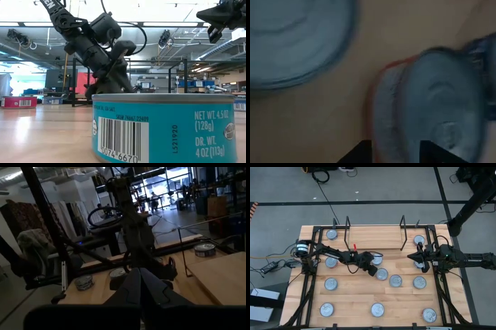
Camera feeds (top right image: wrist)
Tell me how to nudge the arm so it's aiming right at the red-labelled tin seen at <432, 126>.
[A] 0.9 in to the left, then 0.1 in up
[B] 0.9 in to the right, then 0.1 in up
=> [B] 0.9 in to the right, then 0.1 in up
In this picture, how far from the camera is the red-labelled tin seen at <432, 126>?
[A] 10.8 in
[B] 5.2 in
[C] 2.6 in
=> [B] 5.2 in
